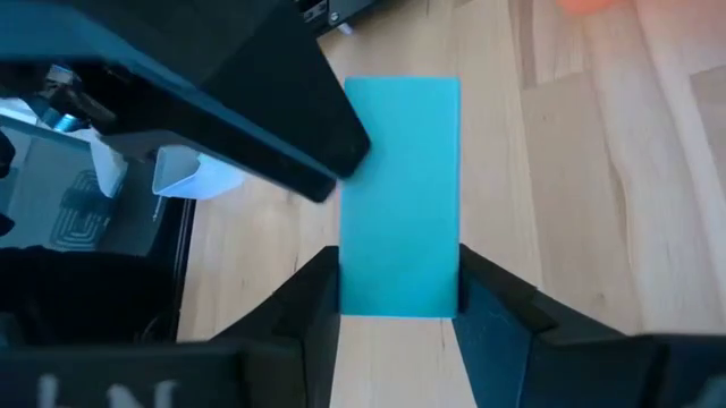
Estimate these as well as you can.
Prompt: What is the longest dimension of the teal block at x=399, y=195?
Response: Approximately 2.5 in.

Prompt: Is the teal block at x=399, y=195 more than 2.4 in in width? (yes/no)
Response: No.

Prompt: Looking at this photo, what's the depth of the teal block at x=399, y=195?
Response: Approximately 3.7 in.

